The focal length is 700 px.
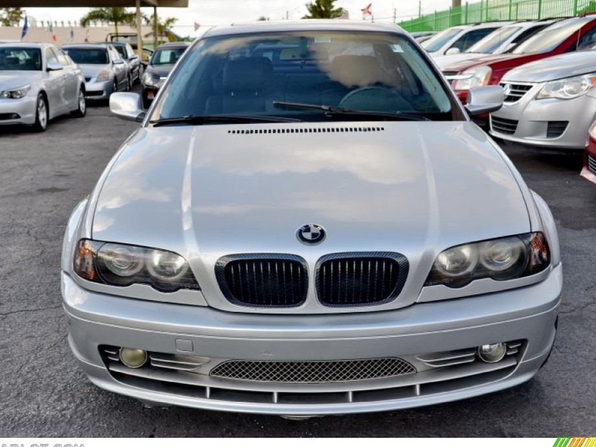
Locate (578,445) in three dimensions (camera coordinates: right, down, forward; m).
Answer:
(0.98, 0.78, 2.48)

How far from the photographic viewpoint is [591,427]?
2.57 m

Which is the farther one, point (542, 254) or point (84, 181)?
point (84, 181)

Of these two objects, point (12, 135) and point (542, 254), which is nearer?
point (542, 254)

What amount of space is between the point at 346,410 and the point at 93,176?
570 centimetres

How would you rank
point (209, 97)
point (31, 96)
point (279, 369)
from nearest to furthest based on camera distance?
point (279, 369) < point (209, 97) < point (31, 96)

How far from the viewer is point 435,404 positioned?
2.34 metres

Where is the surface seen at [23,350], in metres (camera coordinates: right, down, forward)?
(-1.28, 0.59, 3.25)

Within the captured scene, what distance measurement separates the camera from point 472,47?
41.6 feet

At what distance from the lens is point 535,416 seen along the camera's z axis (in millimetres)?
2659

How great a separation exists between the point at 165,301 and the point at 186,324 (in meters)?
0.13

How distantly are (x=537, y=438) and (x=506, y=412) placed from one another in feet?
0.59

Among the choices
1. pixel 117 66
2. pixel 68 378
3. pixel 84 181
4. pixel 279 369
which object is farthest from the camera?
pixel 117 66

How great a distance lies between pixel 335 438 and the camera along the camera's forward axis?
8.31ft

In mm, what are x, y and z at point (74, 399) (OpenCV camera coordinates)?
(-896, 705, 2796)

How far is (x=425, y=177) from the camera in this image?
2.69m

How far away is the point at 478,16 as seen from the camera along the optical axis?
92.4ft

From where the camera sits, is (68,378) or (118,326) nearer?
(118,326)

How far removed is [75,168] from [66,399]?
5.44m

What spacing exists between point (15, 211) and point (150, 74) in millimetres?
8815

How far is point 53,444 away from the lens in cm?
250

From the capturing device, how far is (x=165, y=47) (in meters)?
16.5

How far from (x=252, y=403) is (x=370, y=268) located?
589 mm
